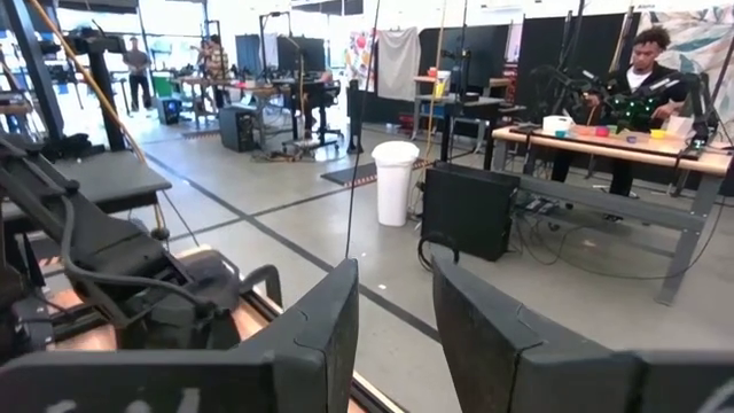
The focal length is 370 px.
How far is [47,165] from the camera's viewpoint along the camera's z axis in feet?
1.288

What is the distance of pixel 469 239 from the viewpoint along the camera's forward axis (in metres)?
2.609

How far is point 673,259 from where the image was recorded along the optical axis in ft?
6.955

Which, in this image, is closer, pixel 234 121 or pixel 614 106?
pixel 614 106

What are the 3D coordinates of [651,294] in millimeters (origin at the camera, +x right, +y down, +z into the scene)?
(1753, 515, 2231)

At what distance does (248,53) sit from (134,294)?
5.656m

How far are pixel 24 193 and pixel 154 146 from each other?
5835 millimetres

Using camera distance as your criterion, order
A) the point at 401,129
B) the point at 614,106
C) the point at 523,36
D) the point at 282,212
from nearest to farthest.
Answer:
the point at 614,106 < the point at 282,212 < the point at 523,36 < the point at 401,129

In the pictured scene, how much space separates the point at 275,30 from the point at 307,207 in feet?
11.004

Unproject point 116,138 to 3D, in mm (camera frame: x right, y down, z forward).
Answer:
(-852, -245, 1268)

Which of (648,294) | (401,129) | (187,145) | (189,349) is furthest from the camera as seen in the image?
(401,129)

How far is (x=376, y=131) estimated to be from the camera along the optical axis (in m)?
6.351

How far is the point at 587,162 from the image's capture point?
3764mm

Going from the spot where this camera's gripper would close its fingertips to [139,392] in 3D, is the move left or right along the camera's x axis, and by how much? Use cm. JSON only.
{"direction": "left", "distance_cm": 3.2}

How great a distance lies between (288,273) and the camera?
244.5cm

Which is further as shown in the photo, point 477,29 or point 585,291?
point 477,29

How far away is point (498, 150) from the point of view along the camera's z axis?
9.277ft

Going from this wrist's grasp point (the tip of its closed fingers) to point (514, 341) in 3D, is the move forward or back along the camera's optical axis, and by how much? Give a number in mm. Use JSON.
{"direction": "back", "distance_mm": 47}

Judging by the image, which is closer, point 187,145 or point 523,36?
point 523,36

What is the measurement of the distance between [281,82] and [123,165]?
398.0cm

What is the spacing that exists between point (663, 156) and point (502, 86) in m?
2.466

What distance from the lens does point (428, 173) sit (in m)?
2.651

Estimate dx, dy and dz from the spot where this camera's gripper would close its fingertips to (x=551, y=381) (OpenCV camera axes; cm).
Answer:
(1.6, 0.6, -5.7)

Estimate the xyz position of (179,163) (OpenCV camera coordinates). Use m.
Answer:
(-2.332, -0.582, 4.679)

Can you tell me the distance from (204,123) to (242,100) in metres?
0.869

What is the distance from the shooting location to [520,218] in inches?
116.35

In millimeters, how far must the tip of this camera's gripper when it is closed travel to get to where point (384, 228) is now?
2989
